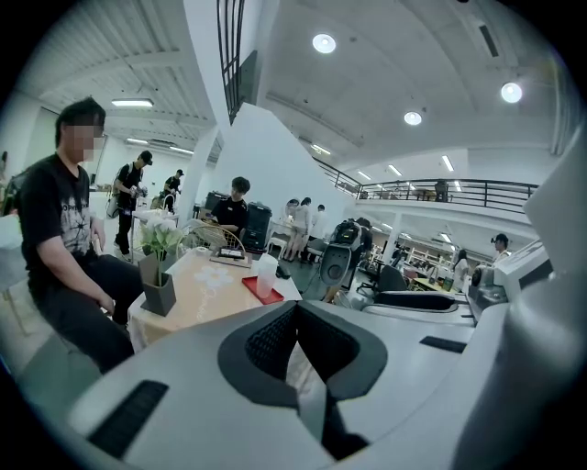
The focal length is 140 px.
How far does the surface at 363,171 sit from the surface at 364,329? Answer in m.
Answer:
~6.704 metres
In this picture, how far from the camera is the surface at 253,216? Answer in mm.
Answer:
The surface at 253,216 sits about 2710 millimetres away.
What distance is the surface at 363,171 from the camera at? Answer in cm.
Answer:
That's 537.7 centimetres.
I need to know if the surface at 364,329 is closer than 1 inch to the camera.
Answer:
no
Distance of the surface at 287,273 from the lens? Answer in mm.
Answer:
About 782 millimetres.
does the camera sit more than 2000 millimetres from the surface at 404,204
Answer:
yes
